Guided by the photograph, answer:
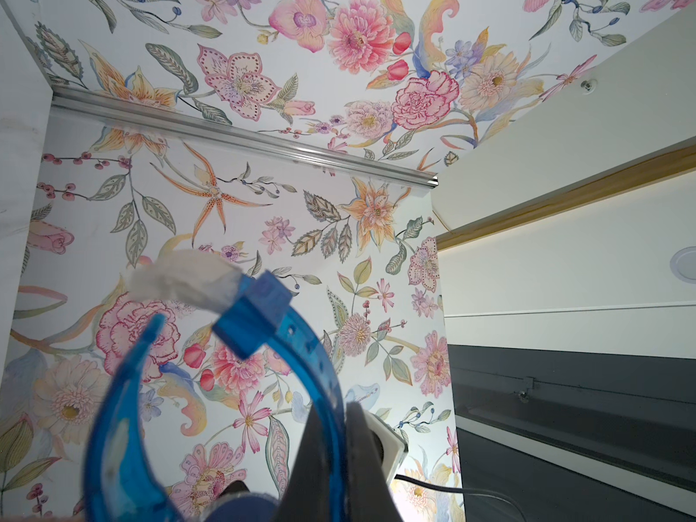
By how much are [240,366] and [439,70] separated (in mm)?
697

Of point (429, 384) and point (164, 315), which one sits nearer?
point (164, 315)

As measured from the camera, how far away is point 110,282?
21.64 inches

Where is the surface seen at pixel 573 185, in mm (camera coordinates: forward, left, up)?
(1529, -1185, 373)

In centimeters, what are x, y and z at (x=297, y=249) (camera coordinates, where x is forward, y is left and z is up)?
(73.7, 12.7, 2.7)

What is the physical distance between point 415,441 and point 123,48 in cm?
101.4

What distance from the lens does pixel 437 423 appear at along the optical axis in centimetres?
83.1

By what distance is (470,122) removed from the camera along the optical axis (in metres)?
0.72

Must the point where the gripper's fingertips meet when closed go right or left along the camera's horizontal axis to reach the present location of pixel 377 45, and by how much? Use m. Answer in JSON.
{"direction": "right", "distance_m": 0.052}

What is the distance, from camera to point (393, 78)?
22.97 inches

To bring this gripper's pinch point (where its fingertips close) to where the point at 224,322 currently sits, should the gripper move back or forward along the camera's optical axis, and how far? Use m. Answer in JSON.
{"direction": "back", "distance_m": 0.033}

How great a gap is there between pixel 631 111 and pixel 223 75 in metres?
1.71

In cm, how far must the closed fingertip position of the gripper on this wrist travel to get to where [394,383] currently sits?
75.4

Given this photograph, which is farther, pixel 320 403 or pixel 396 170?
pixel 396 170

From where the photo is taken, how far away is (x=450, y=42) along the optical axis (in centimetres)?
51.4

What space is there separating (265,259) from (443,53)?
0.54 meters

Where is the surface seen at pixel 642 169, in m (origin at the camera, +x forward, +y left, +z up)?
(1.258, -1.277, 0.371)

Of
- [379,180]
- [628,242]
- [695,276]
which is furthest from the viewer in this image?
[628,242]

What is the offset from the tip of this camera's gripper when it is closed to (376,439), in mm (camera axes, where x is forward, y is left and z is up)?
(68, -16, -44)

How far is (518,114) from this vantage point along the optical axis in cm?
70.1

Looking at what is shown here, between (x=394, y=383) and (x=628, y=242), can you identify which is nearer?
(x=394, y=383)

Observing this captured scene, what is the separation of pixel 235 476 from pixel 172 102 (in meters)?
0.73

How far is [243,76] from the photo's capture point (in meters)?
0.56

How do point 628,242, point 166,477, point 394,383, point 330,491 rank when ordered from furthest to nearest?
point 628,242 > point 394,383 > point 166,477 > point 330,491

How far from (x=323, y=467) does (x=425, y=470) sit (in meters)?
0.89

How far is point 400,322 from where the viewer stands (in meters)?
0.84

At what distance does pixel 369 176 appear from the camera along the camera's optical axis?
35.02 inches
